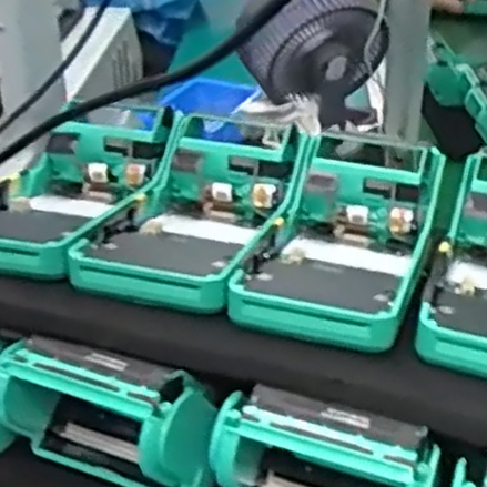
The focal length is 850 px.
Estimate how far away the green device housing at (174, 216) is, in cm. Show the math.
Endpoints: (69, 281), (306, 137)
Real size ~ 14.2 cm
Size in the image = sqrt((306 - 69)**2 + (281 - 137)**2) = 277 px
Distance from the camera = focal length * real size / size in the image = 850 * 14.2 / 277 = 43.6 cm
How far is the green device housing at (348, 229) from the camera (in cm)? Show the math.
Endpoints: (365, 133), (317, 344)
Real size ~ 10.7 cm
Size in the image = sqrt((365 - 317)**2 + (344 - 133)**2) = 216 px
Distance from the camera = focal length * real size / size in the image = 850 * 10.7 / 216 = 42.1 cm
